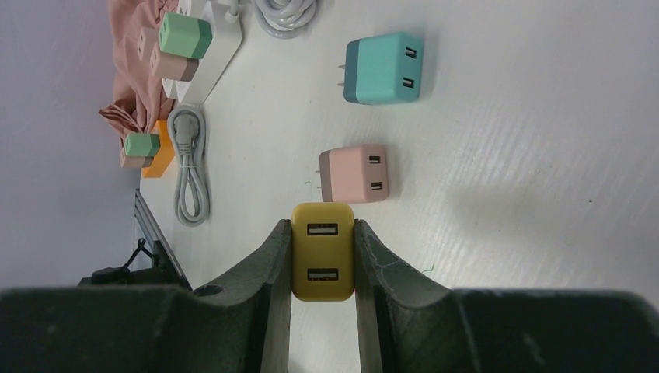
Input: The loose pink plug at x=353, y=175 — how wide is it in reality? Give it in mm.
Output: Approx. 49 mm
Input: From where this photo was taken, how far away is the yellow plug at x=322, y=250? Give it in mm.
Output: Approx. 133 mm
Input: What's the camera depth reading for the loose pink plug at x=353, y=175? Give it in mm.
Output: Approx. 229 mm
